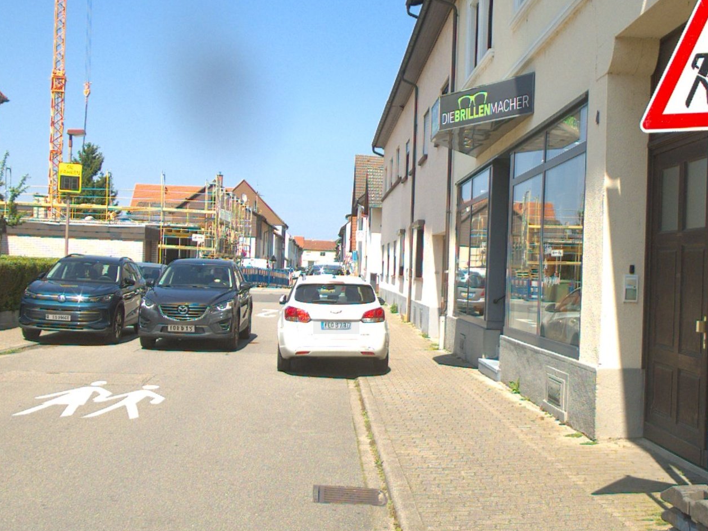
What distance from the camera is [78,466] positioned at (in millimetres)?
7006

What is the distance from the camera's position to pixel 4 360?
14.5 meters

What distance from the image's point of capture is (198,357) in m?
15.7

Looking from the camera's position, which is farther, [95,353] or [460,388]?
[95,353]

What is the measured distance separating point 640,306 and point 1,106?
35.9 metres

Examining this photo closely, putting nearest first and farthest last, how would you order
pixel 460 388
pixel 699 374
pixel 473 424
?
pixel 699 374 → pixel 473 424 → pixel 460 388

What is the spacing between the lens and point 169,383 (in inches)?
483

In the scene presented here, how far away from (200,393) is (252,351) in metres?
5.98

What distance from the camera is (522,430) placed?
8.95 m

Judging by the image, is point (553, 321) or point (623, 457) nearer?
point (623, 457)

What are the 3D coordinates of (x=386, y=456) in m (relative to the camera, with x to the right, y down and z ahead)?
(0.28, 1.57, 7.82)

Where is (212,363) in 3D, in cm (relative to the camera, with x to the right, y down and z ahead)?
(-233, 154, 1502)

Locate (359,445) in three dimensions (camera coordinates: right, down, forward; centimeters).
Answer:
(5, 161, 850)

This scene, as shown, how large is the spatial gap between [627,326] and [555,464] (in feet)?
5.50

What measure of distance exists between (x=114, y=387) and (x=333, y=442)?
14.2 ft

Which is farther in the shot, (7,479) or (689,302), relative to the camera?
(689,302)

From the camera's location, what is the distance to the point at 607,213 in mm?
8349

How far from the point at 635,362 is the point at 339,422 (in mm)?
3161

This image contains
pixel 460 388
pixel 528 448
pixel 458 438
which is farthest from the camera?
pixel 460 388

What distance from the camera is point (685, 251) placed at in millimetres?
7537

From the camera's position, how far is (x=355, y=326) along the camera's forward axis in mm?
14003

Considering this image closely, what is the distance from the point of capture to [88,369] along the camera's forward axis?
45.0 ft

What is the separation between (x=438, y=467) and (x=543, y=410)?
3.07 m
